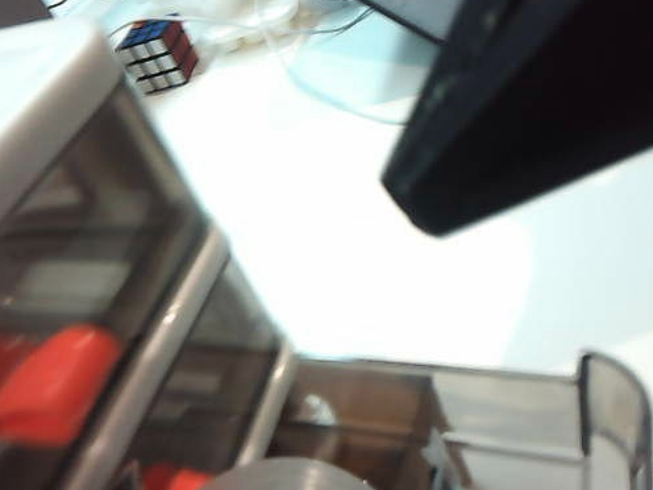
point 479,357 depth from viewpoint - 32 centimeters
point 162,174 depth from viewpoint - 14 centimeters
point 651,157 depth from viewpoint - 38 centimeters
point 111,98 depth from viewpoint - 13 centimeters
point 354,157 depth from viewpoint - 49 centimeters
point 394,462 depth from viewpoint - 21 centimeters
